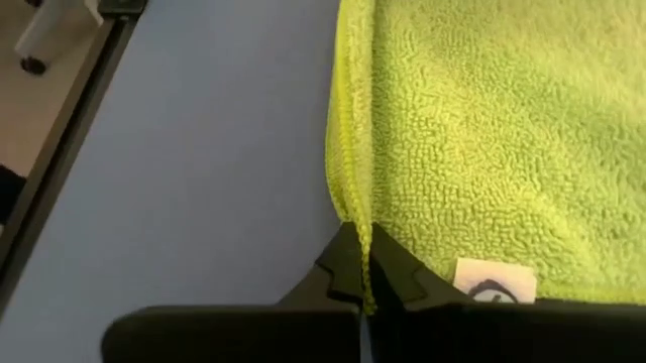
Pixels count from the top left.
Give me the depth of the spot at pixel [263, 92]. 13.7 centimetres.
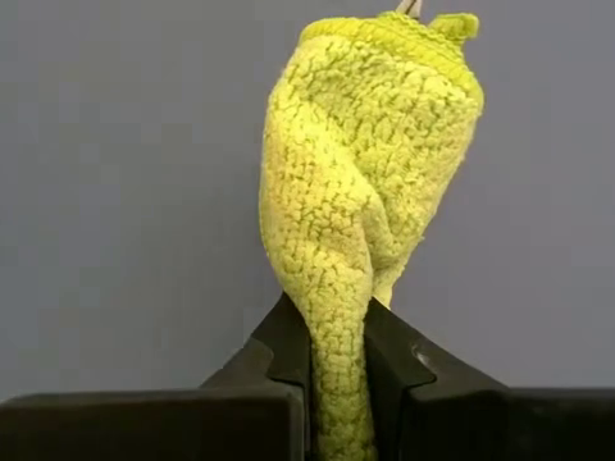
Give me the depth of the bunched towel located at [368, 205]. 8.2 centimetres.
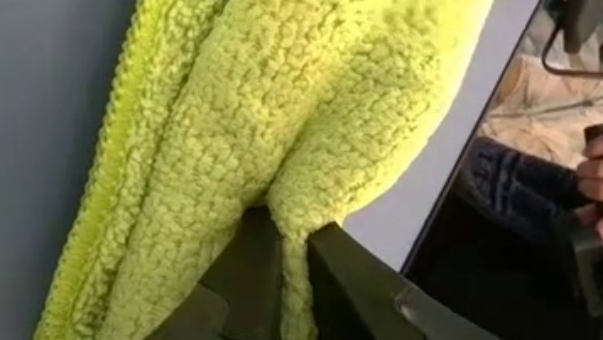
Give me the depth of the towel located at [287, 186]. 9.9 centimetres.
